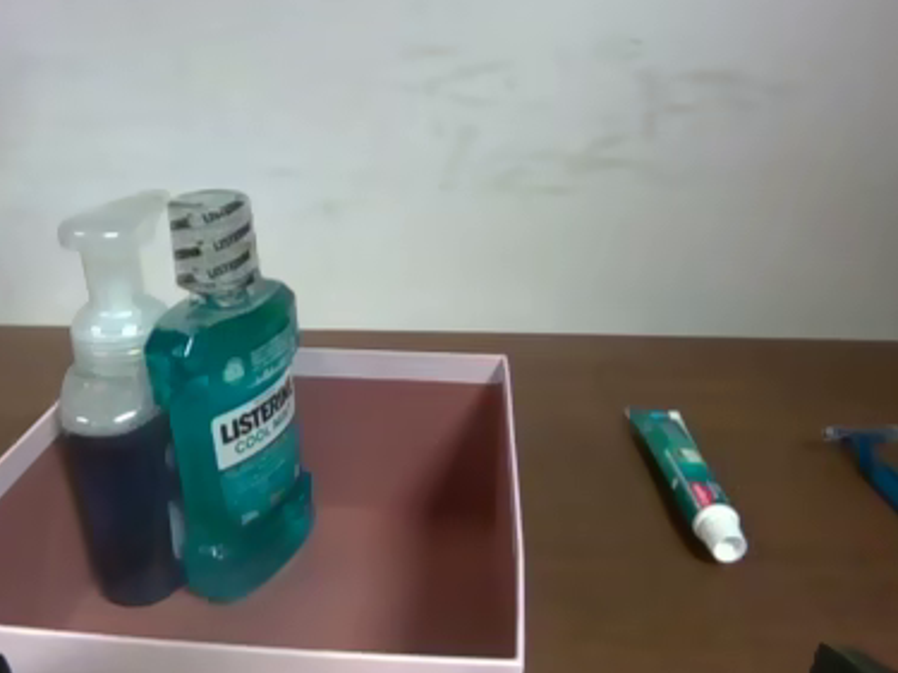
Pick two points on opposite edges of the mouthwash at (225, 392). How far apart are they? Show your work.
Actual size: about 17.6 cm
Opposite edges: (209, 193), (243, 594)
Size in pixels = sqrt((243 - 209)^2 + (594 - 193)^2) = 402 px
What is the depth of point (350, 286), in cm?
61.8
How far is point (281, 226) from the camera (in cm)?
59.8
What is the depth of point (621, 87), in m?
0.532
